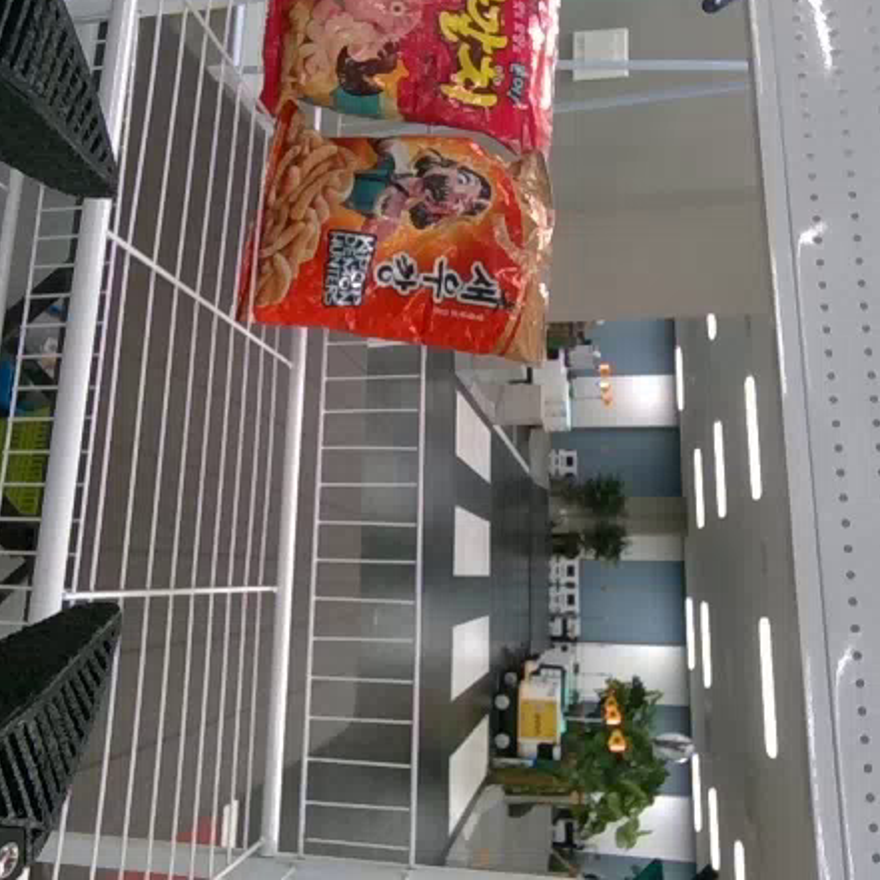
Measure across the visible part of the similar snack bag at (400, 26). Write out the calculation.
Physical span ≈ 21.4 cm
Edges: (269, 5), (555, 52)
Span in pixels = √((555 − 269)² + (52 − 5)²) = 290 px
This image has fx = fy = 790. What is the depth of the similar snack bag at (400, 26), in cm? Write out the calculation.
Distance from the camera = focal length × physical span ÷ span in pixels = 790 × 21.4 ÷ 290 = 58.3 cm
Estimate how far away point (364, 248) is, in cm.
52.6
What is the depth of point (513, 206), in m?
0.547
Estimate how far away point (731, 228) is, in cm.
170.1
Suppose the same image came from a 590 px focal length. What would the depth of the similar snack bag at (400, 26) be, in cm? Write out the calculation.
Distance from the camera = focal length × physical span ÷ span in pixels = 590 × 21.4 ÷ 290 = 43.5 cm
